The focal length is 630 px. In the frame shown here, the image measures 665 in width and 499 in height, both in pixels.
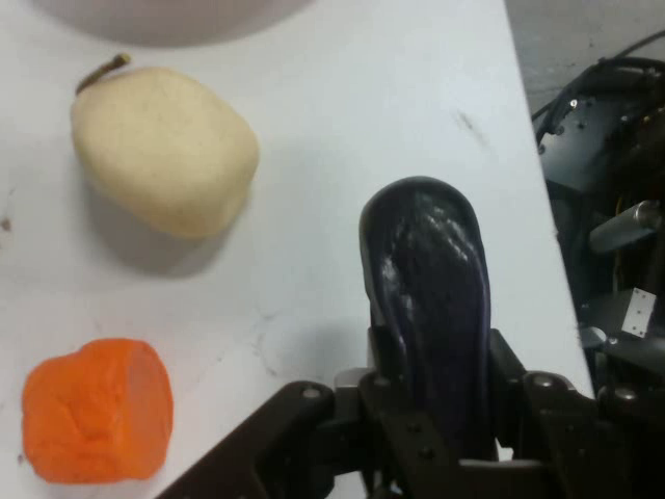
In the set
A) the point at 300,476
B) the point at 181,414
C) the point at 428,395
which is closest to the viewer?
the point at 300,476

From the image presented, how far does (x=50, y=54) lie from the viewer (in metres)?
0.335

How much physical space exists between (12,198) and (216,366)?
13.5 centimetres

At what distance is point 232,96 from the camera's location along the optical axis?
0.334 m

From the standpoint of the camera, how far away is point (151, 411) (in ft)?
0.923

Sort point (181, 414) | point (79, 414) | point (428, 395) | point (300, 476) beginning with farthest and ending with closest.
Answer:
point (181, 414), point (79, 414), point (428, 395), point (300, 476)

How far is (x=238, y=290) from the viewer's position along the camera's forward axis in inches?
12.56

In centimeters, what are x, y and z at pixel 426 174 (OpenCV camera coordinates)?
(4.9, -3.9, 32.8)

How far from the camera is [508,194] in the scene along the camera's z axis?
32.9 centimetres

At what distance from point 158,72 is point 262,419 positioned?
0.204 metres

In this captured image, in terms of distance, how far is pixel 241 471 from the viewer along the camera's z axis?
10.3 cm

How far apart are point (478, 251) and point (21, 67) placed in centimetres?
27.6

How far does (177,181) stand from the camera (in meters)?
0.267

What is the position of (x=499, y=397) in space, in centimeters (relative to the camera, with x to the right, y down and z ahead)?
(4.0, 3.6, 15.3)

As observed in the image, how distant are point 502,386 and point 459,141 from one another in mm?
204

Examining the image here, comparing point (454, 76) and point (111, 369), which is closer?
point (111, 369)

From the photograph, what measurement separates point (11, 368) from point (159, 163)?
135 millimetres

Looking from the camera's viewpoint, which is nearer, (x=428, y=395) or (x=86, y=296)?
(x=428, y=395)

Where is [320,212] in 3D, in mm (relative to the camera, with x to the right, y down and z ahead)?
(-7, -19, 325)

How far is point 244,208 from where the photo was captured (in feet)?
1.067

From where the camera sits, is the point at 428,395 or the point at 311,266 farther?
the point at 311,266

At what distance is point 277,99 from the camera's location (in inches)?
13.14

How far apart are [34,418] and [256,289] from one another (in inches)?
4.46
